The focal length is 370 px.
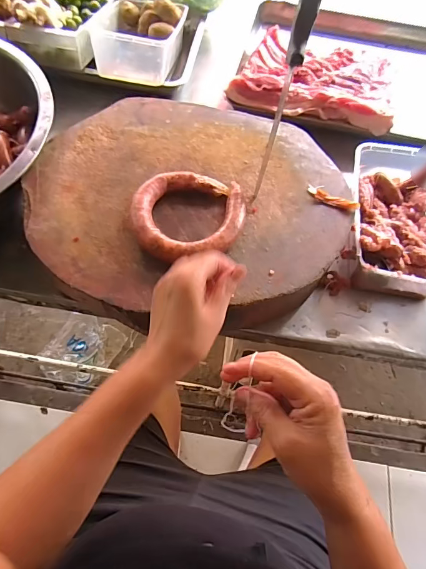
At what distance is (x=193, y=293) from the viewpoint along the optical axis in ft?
1.127

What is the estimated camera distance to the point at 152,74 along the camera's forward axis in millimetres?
677

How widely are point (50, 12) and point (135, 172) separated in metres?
0.381

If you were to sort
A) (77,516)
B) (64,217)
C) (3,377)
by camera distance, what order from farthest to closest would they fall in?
(3,377) > (64,217) > (77,516)

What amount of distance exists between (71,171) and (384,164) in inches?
20.69

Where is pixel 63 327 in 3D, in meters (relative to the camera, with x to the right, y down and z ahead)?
(-0.491, 0.140, 1.219)

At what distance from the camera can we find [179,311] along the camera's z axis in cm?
34.3

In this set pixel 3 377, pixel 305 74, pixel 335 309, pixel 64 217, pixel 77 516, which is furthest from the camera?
pixel 3 377

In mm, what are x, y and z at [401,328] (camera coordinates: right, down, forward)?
(282, 66, 557)

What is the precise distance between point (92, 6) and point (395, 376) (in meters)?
1.362

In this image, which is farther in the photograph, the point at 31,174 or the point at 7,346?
the point at 7,346

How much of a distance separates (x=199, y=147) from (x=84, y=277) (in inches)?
10.81

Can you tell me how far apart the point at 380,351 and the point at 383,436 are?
718 millimetres

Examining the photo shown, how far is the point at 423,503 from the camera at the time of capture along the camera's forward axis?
1.018 m

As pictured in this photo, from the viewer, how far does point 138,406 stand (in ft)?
1.147

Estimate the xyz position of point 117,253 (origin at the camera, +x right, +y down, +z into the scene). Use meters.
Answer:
(-0.124, -0.040, 0.479)

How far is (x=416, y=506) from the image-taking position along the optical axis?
1016 millimetres

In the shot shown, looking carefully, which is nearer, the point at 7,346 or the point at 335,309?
the point at 335,309

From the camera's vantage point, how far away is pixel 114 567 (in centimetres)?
30.1

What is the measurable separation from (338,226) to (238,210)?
0.143m

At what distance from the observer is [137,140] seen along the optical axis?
56.9cm

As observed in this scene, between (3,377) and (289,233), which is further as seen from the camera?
(3,377)

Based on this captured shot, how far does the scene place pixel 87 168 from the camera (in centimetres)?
54.2
